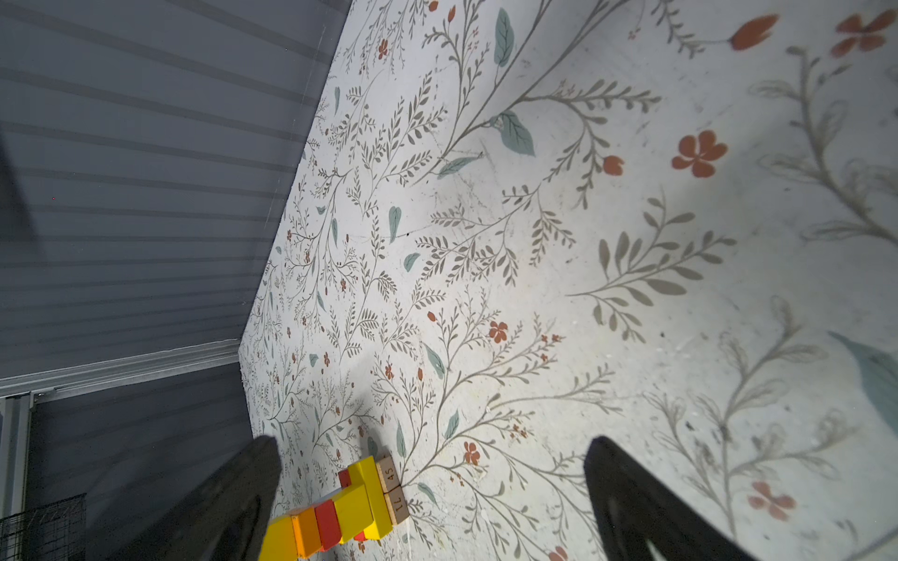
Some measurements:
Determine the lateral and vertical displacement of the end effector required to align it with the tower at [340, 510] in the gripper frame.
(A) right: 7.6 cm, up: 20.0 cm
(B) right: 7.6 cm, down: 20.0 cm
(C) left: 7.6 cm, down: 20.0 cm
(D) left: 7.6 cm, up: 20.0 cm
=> C
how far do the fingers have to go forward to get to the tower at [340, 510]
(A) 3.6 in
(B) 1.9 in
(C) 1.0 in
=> A
